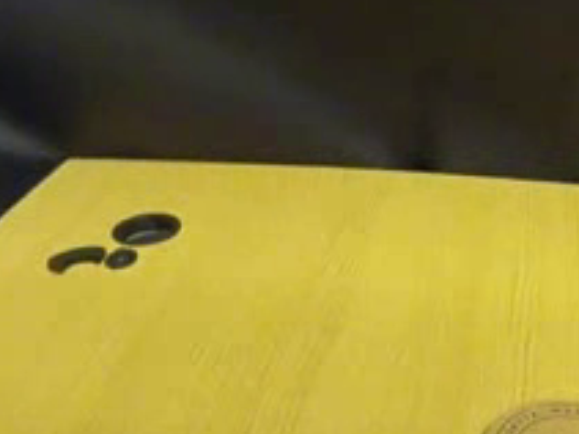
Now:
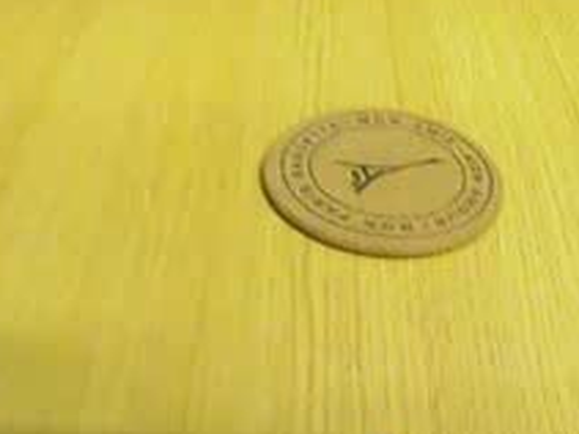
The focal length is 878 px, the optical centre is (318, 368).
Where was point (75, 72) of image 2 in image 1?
[340, 351]
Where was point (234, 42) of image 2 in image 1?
[462, 332]
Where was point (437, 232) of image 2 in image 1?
out of view
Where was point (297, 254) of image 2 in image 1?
out of view
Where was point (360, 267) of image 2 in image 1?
out of view
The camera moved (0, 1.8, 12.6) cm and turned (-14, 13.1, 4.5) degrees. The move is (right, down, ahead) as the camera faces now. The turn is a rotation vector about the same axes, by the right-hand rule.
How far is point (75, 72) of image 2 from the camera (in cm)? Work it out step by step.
Match in image 1: (340, 351)
Lens distortion: too large to triangulate
Depth by eye ~ 36.3 cm
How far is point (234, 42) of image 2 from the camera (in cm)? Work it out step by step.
Match in image 1: (462, 332)
Lens distortion: too large to triangulate
Depth by eye ~ 38.9 cm
